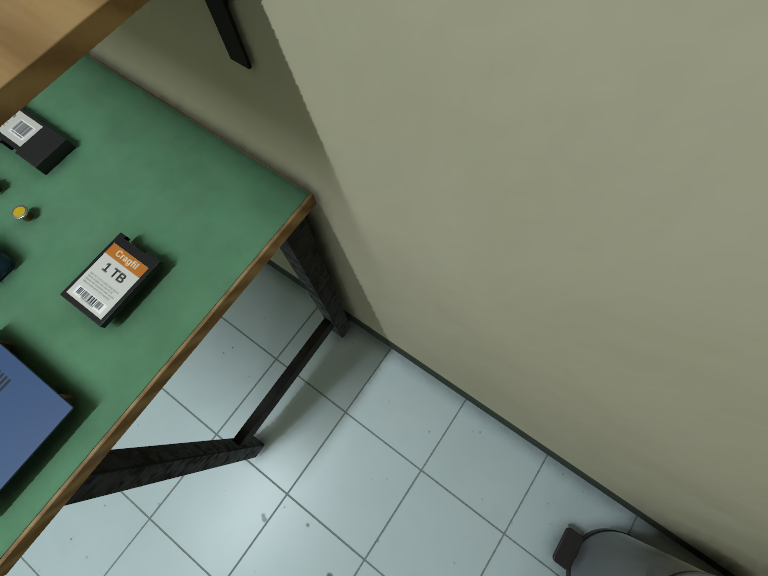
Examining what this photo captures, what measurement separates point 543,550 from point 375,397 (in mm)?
612

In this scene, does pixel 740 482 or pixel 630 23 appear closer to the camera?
pixel 630 23

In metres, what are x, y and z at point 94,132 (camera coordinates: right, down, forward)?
(-0.420, -0.225, 0.588)

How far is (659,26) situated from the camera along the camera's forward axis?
0.164m

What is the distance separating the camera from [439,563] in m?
1.097

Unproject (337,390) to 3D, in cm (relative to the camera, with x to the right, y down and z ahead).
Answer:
(-14.3, 31.5, 124.6)

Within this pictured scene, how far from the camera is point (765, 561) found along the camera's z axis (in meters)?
0.725

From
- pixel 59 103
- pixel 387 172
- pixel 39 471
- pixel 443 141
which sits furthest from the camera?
pixel 59 103

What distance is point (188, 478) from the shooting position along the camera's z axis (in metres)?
1.174

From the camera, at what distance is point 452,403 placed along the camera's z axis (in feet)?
4.031

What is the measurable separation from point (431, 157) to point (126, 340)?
42.0cm

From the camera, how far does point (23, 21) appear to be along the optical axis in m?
0.219

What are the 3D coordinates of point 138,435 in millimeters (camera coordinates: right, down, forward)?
(-735, 442, 1214)

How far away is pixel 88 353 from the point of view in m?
0.485

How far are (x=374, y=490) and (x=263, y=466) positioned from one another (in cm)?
33.0

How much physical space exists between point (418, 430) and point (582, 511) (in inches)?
19.66

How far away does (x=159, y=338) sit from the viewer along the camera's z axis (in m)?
0.490

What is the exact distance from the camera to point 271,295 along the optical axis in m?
1.347

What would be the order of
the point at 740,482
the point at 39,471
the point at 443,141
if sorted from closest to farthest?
the point at 443,141 → the point at 39,471 → the point at 740,482

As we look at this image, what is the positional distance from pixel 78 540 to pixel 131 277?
1104 millimetres

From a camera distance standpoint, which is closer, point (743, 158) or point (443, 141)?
point (743, 158)

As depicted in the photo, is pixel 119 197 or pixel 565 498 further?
pixel 565 498

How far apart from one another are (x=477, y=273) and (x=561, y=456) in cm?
84.9
